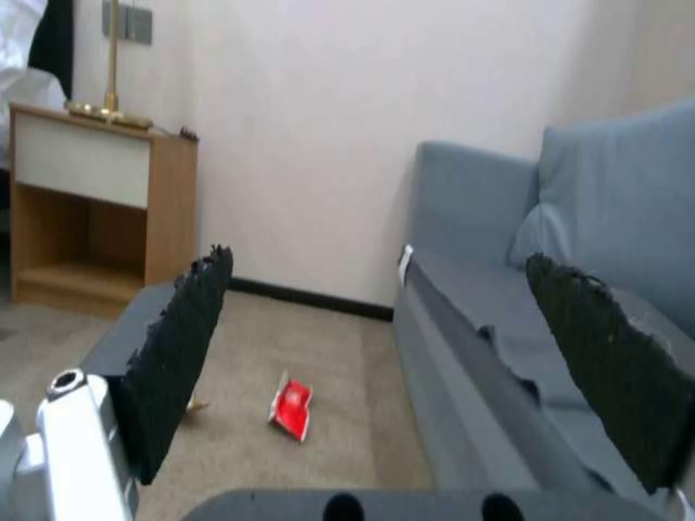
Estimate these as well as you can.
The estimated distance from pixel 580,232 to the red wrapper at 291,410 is 35 inches.
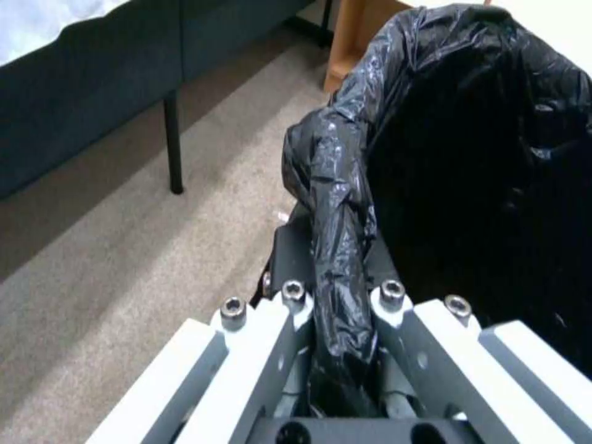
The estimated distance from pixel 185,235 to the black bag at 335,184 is 21 inches.
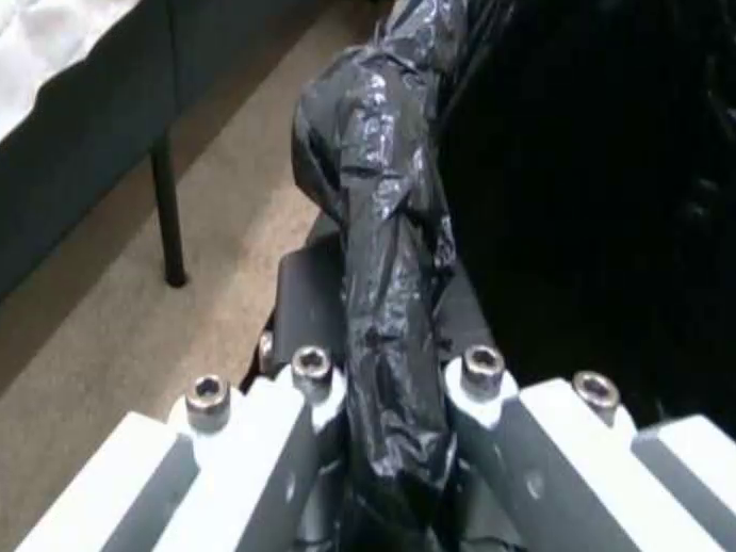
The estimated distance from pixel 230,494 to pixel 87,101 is 17 inches.
